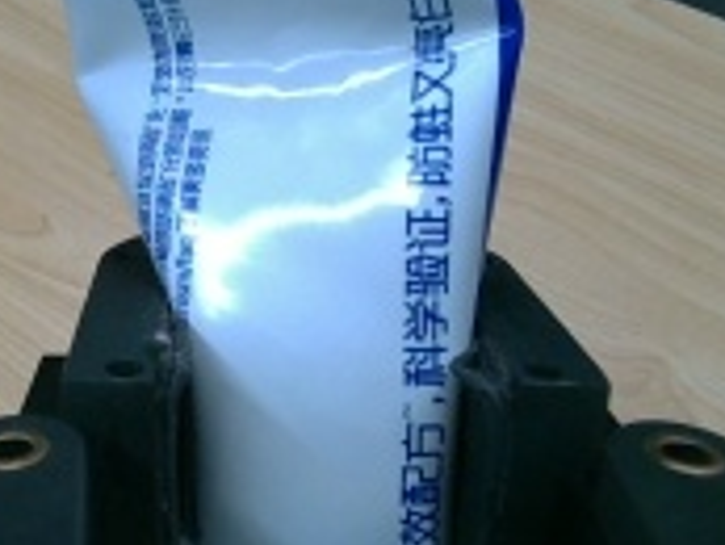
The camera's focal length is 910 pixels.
**Question:** Tell me how far into the scene the point at (676, 299) sits, measured from the camera. [centimetres] Tell me briefly.
**Answer:** 30.4 cm, roughly.

**Question:** Depth to the point at (467, 228), please. [centimetres] Tell me briefly.
**Answer:** The point at (467, 228) sits about 8.1 cm away.

**Question:** What's the distance from my viewpoint to the point at (44, 173)? [centimetres] Tell me briefly.
**Answer:** Close to 32.6 cm.

**Question:** Are the camera and the point at (18, 345) separated by more than 20 cm? Return a boolean.
**Answer:** True

**Question:** Where along the depth axis is the point at (27, 266), counting from the camera? [centimetres] Tell me briefly.
**Answer:** Roughly 30.3 cm.

**Question:** how far is it the point at (18, 345) to the point at (44, 173)
[centimetres] Tell me briefly.
**Answer:** My estimate is 7.4 cm.

**Question:** What's the distance to the point at (27, 521) from the camera position? [centimetres] Tell me briefly.
**Answer:** Approximately 6.0 cm.

